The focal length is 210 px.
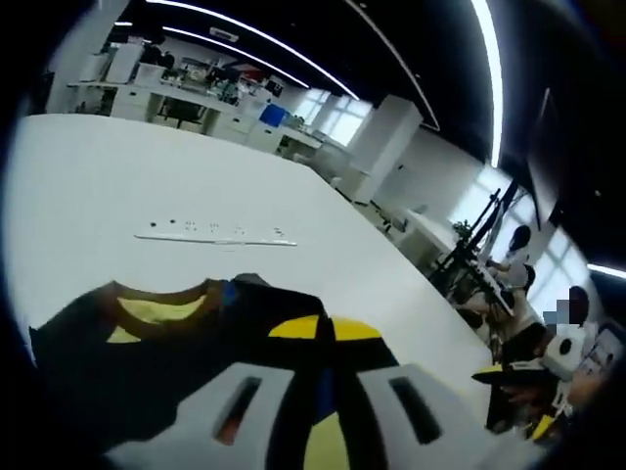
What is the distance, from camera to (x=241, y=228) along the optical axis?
33.9 cm

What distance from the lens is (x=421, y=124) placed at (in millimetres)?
4359

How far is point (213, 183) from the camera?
0.409 meters

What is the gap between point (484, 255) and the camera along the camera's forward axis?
59.1 cm

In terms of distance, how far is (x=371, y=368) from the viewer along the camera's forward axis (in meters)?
0.063

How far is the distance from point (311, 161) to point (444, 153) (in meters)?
3.598

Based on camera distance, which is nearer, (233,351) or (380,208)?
(233,351)

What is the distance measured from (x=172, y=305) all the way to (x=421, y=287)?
1.970ft

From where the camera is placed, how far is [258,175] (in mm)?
590

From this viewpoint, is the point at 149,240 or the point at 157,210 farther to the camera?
the point at 157,210

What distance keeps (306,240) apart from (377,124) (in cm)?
438.1

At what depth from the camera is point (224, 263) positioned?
10.07 inches

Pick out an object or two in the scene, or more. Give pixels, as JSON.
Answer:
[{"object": "table", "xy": [98, 176]}, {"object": "garment", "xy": [156, 333]}]

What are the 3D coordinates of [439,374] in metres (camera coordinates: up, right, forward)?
(-0.263, 0.214, 0.263)

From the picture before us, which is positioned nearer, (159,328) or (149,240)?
(159,328)

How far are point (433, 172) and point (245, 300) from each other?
5.056 m

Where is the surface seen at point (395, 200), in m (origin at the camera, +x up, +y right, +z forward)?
(0.739, 1.766, 4.755)

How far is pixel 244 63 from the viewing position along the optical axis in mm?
4232
